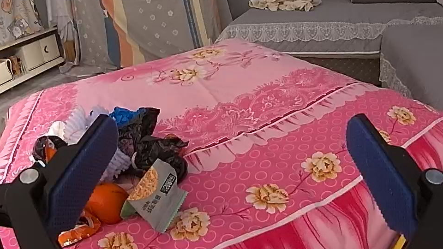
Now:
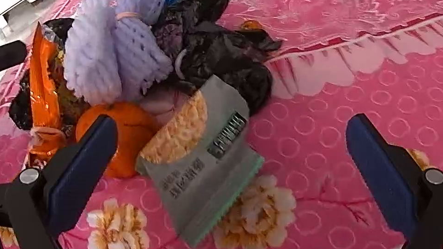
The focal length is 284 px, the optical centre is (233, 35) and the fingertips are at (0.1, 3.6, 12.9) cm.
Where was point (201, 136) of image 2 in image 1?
[157, 185]
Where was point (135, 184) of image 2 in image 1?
[122, 224]
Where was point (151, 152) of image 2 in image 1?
[133, 196]
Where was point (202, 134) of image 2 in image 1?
[157, 184]
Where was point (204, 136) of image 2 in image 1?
[158, 185]
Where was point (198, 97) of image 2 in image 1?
[152, 169]
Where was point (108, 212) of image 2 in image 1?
[110, 238]
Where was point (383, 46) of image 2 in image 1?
[253, 138]
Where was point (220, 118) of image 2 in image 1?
[164, 176]
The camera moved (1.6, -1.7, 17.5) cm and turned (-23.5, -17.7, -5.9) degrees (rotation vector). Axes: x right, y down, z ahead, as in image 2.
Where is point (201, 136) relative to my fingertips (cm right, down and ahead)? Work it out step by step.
Match in image 1: (157, 185)
Lens distortion: too large to triangulate
Depth by eye ≈ 13.0 cm
Right of the camera ≈ -1.5 cm
Down from the camera ≈ 4.9 cm
Offset = (right, down, depth) − fingertips = (-1.5, 4.9, 13.0) − (0.1, 3.6, 12.9) = (-1.6, 1.3, 0.1) cm
Between the fingers? maybe
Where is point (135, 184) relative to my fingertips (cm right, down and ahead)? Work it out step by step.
Match in image 1: (122, 224)
Lens distortion: too large to triangulate
Depth by eye ≈ 15.4 cm
Right of the camera ≈ -6.2 cm
Down from the camera ≈ 9.4 cm
Offset = (right, down, depth) − fingertips = (-6.2, 9.4, 15.4) − (0.1, 3.6, 12.9) = (-6.3, 5.8, 2.5) cm
Between the fingers? no
